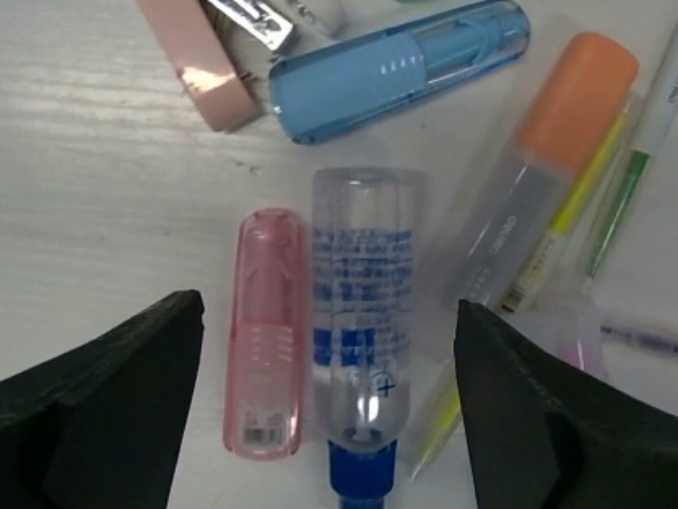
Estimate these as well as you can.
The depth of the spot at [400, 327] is 7.9in.
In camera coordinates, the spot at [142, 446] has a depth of 4.4in.
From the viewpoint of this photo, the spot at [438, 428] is 9.0in away.
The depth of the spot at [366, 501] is 8.2in.
